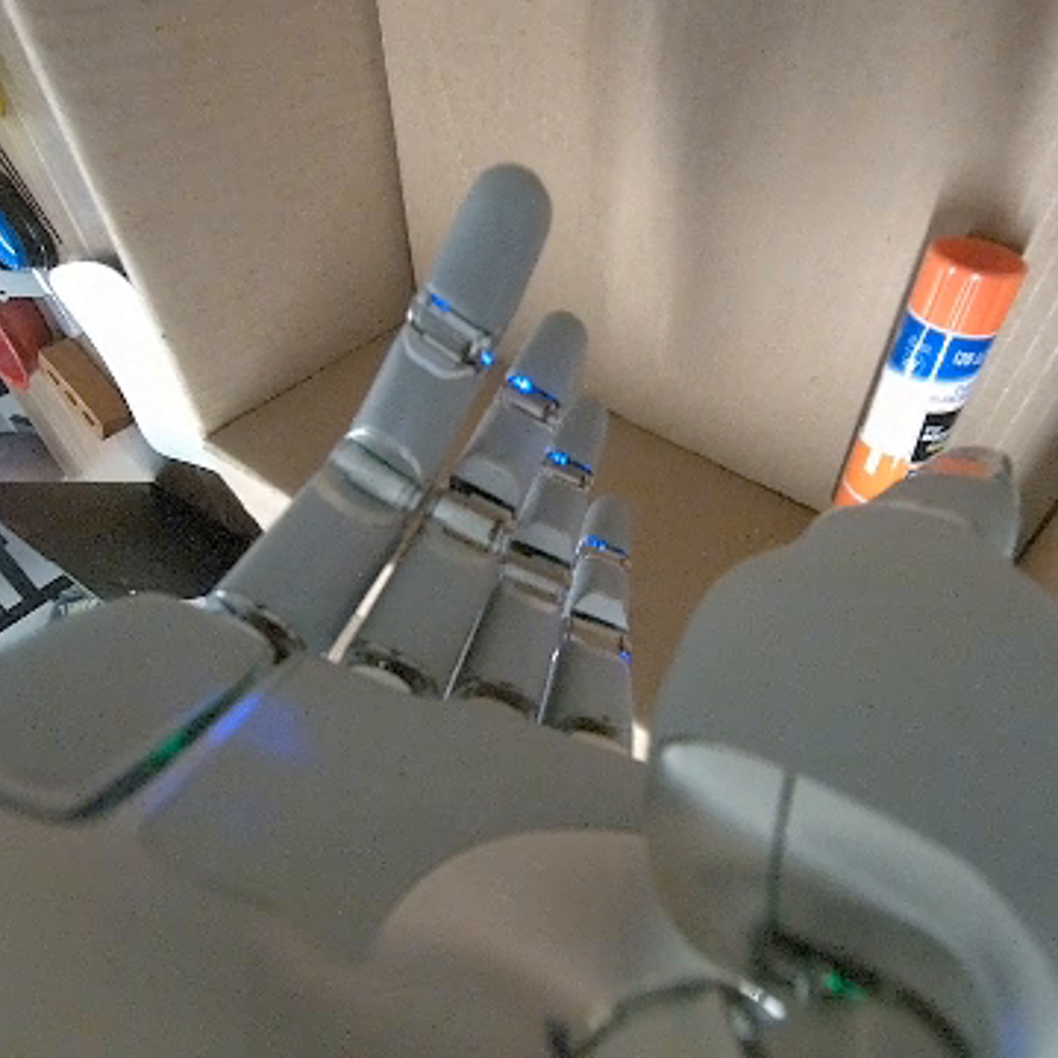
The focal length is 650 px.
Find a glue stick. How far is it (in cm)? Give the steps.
Pixel: (933, 371)
Edge pixels: (885, 359), (969, 393)
Size in the image = √((969 - 885)² + (393 - 359)²) = 91 px
Physical size ≈ 2.7 cm
Depth = focal length × physical size / size in the image = 650 × 2.7 / 91 = 19.3 cm
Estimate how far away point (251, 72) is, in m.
0.228
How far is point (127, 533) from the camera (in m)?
0.728
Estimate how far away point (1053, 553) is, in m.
0.210
